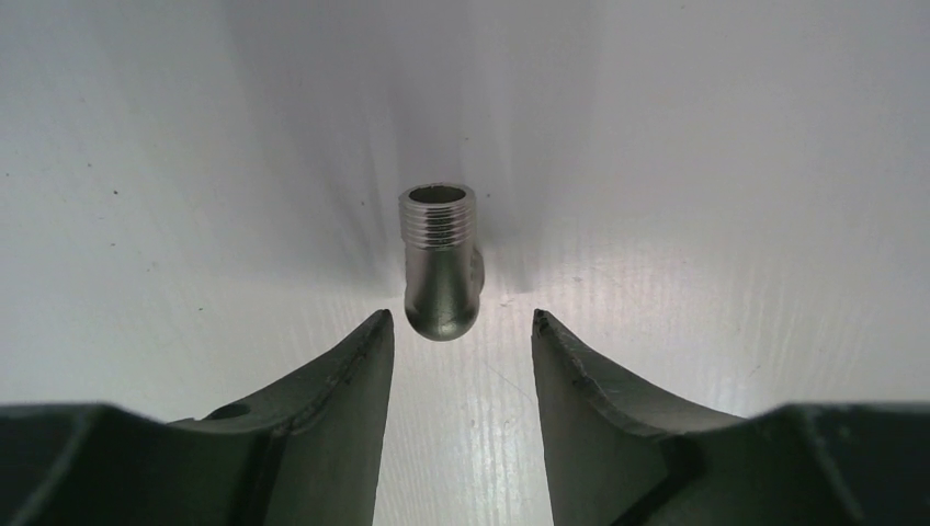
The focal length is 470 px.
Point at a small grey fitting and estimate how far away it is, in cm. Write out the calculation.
Location: (443, 265)
Edges: (439, 183), (447, 340)
Size in the image = √((447 - 439)² + (340 - 183)²) = 157 px
True size ≈ 4.4 cm
Distance = focal length · true size / size in the image = 470 · 4.4 / 157 = 13.2 cm
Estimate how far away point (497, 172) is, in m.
0.141
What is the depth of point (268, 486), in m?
0.056
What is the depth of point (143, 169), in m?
0.136
